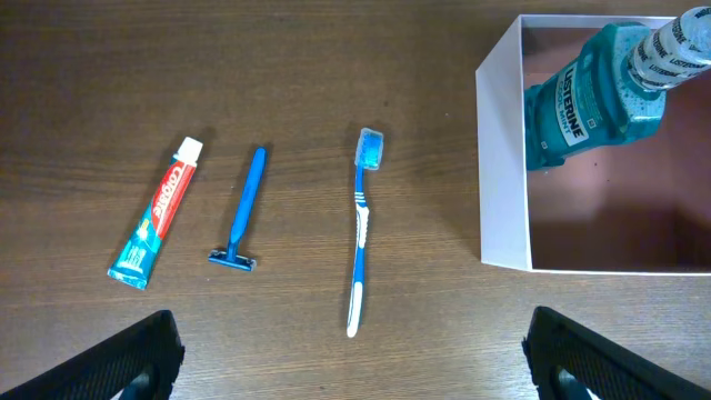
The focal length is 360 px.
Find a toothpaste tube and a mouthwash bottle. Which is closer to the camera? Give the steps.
Toothpaste tube: pixel (131, 268), depth ≈ 31.9 cm
Mouthwash bottle: pixel (596, 107), depth ≈ 23.2 cm
Comparison: 23.2 < 31.9
Closer: mouthwash bottle
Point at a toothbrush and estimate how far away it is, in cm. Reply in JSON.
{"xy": [369, 153], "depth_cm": 33.2}
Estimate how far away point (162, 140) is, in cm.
34.6
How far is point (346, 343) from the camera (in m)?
0.327
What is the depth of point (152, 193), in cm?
34.0
